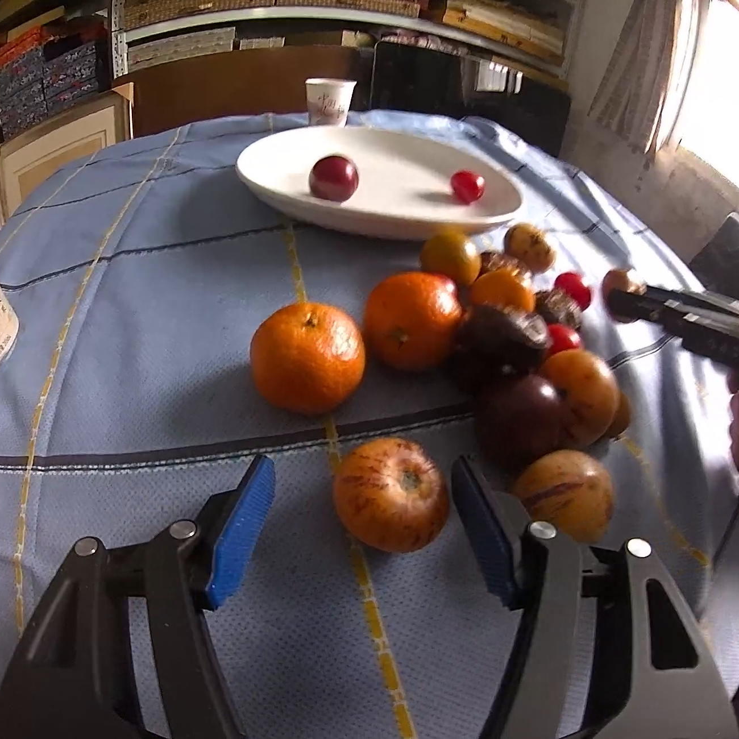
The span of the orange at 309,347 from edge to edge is 4.5 cm.
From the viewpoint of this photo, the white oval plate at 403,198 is 28.1 cm away.
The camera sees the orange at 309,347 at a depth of 12.6 cm.
